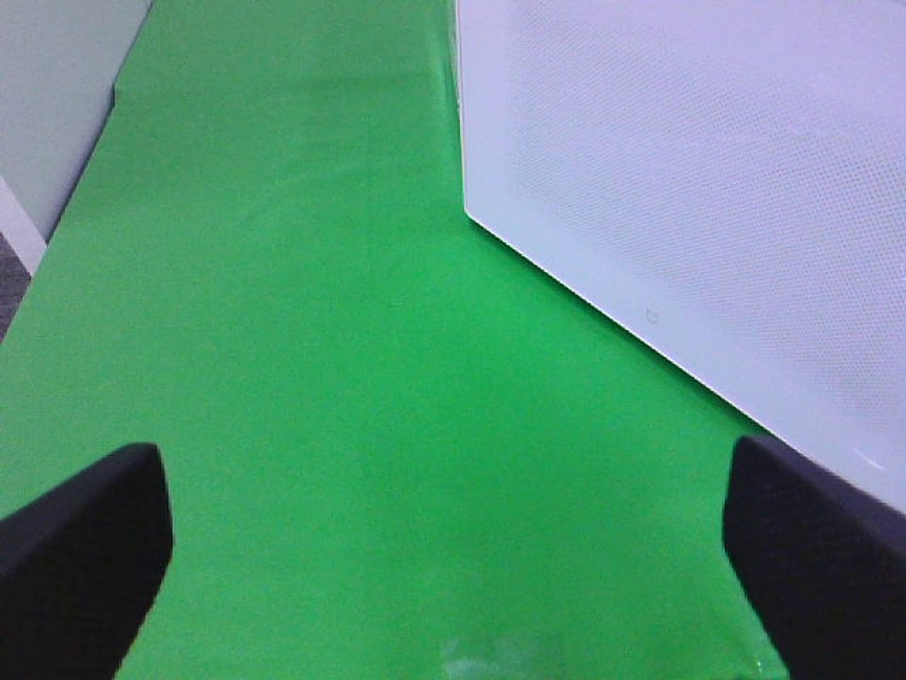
Do you know how far the fingertips are from the green cloth at <439, 473> in inches?
11.6 in
